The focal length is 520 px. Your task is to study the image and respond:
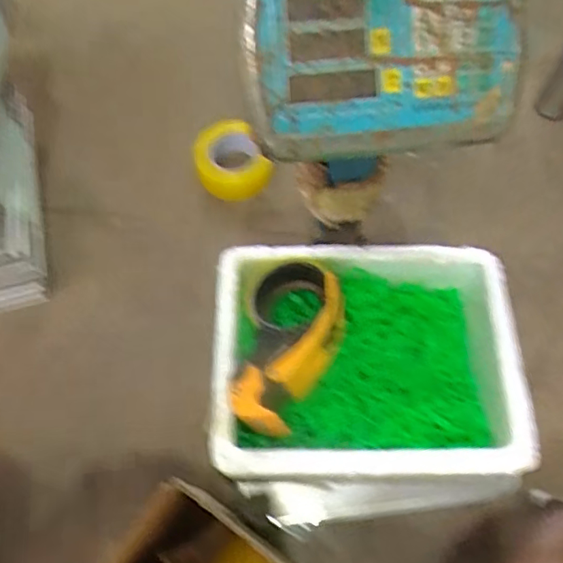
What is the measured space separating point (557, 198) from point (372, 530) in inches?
24.50

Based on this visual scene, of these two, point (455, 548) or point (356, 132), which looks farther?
point (455, 548)

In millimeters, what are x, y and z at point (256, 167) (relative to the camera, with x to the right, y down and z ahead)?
(-42, -189, 872)

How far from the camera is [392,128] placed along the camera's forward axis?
0.46 metres

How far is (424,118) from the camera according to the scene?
465 mm

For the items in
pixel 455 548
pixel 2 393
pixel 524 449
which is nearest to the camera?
pixel 524 449

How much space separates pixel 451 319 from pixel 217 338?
0.28m

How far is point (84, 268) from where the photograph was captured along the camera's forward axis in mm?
872

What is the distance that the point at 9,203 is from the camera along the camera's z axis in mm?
752

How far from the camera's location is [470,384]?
578 mm

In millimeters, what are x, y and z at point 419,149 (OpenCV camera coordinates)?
(128, -123, 486)

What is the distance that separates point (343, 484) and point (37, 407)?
44.5cm

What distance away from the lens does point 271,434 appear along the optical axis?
0.50 metres

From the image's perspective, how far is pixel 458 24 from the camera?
1.454 feet

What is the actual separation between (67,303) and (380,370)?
52.9 cm

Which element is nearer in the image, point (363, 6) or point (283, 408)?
point (363, 6)

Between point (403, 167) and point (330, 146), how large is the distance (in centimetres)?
39.4

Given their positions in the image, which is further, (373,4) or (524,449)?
(524,449)

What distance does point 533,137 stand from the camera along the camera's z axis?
3.105 feet

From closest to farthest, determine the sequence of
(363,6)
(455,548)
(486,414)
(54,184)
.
1. (363,6)
2. (486,414)
3. (455,548)
4. (54,184)

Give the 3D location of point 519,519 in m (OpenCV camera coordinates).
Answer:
(0.300, 0.300, 0.662)

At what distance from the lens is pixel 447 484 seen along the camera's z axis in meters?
0.62

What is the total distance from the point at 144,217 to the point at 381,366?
516 mm
